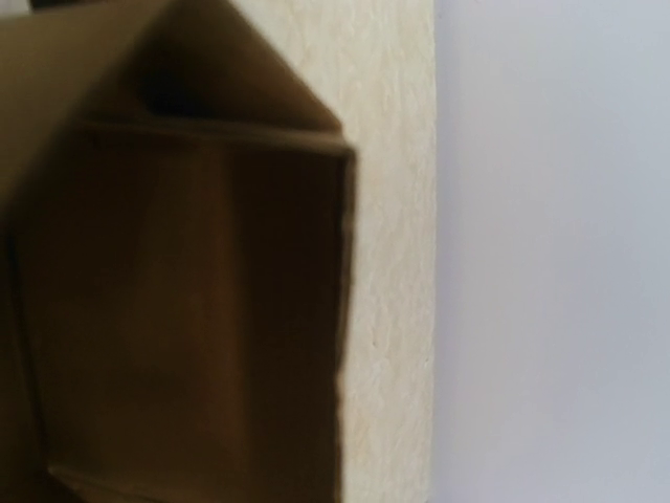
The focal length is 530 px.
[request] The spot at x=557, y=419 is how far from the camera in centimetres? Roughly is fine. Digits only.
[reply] 51
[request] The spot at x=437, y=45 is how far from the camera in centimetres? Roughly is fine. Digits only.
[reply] 45
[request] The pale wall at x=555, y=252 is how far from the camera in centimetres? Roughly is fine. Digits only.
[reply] 46
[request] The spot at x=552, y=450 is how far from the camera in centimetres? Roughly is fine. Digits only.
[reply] 52
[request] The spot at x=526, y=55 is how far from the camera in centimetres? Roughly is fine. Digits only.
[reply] 41
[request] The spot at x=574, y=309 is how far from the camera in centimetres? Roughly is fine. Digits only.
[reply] 46
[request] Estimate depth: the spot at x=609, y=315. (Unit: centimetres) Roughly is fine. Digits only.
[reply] 45
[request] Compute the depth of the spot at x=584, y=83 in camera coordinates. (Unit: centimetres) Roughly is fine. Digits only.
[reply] 40
